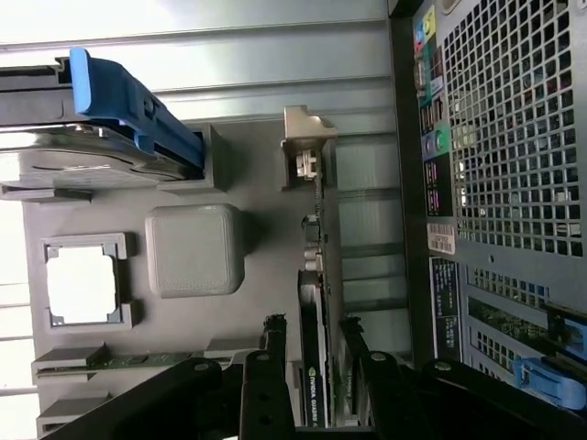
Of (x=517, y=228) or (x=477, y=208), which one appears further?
(x=477, y=208)

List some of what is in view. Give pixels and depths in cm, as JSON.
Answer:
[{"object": "blue clip", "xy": [138, 102], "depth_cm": 11.2}, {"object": "gpu", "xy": [318, 237], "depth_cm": 17.8}, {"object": "hard drive", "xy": [83, 156], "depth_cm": 12.4}, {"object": "plain grey square block", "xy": [194, 250], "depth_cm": 10.9}]

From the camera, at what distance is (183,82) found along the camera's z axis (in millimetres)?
252

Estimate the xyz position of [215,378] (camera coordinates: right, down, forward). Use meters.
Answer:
(-0.021, 0.041, 0.097)

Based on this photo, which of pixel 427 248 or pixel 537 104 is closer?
pixel 537 104

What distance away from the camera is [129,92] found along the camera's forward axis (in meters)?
0.103

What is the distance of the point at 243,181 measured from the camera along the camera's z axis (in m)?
0.249

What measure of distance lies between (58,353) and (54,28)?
0.224 meters

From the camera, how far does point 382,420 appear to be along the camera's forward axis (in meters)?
0.074

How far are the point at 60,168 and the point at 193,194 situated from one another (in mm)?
102

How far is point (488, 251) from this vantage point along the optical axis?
17.0 centimetres

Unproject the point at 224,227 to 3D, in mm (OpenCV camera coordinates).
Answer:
(-21, 1, 110)

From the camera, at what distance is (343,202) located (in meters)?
0.255

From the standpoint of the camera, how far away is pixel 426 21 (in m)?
0.214

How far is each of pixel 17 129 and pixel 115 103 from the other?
29 millimetres

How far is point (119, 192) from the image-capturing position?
24.6cm

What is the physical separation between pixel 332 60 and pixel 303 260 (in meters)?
0.141
